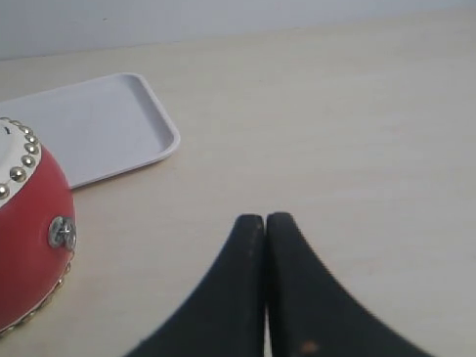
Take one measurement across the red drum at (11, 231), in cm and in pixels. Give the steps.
Real size: about 13.1 cm
Endpoints: (11, 119), (11, 329)
Apparent size = 329 - 119 = 210 px
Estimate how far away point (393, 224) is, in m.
0.37
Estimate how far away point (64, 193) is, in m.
0.33
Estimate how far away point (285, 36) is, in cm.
67.1
